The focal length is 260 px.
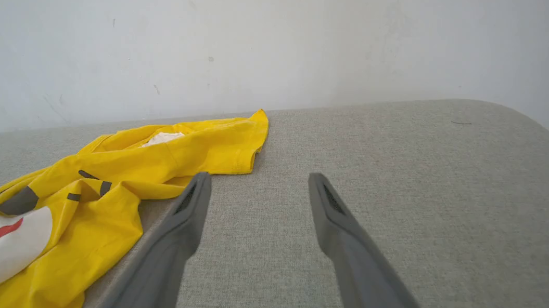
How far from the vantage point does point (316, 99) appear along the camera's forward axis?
19.56 inches

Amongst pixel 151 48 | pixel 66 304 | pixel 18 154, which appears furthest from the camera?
pixel 151 48

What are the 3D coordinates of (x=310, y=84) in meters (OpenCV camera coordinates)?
(0.065, -0.126, 0.480)

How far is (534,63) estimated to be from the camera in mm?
432

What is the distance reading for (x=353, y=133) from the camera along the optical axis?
327 mm

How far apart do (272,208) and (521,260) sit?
179 millimetres

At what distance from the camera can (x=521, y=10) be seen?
0.39 metres

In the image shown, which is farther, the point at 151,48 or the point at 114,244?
the point at 151,48

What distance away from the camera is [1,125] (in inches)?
22.87

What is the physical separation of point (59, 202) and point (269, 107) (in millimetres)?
378

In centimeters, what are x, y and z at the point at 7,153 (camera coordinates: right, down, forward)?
(-39.6, -0.2, 35.1)

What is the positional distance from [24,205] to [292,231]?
22.3 centimetres

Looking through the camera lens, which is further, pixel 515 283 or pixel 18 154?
pixel 18 154

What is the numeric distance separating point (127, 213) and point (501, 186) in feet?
1.06

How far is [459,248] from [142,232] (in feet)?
0.80

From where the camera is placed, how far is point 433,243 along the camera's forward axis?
7.34 inches

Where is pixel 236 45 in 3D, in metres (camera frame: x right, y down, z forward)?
(-0.065, -0.185, 0.446)

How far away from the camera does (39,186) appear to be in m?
0.21

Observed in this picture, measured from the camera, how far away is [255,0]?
406 millimetres

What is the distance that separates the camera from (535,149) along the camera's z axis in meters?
0.27

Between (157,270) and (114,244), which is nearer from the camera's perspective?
(157,270)

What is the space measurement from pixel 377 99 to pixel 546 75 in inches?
11.00

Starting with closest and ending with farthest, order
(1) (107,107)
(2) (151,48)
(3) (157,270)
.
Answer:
1. (3) (157,270)
2. (2) (151,48)
3. (1) (107,107)
